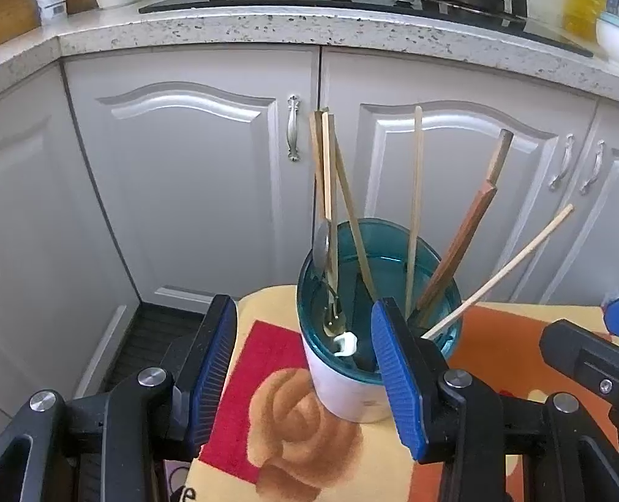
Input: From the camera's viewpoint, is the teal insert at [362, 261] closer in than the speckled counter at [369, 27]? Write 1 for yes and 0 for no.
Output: 1
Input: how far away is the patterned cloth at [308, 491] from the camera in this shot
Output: About 26.5 centimeters.
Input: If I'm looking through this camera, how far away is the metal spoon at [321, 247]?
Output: About 27.2 centimeters.
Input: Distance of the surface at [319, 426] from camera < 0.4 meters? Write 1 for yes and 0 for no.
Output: 1
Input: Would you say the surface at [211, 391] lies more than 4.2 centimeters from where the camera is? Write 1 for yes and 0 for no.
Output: 1
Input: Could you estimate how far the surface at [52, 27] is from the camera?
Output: About 53.2 centimeters.
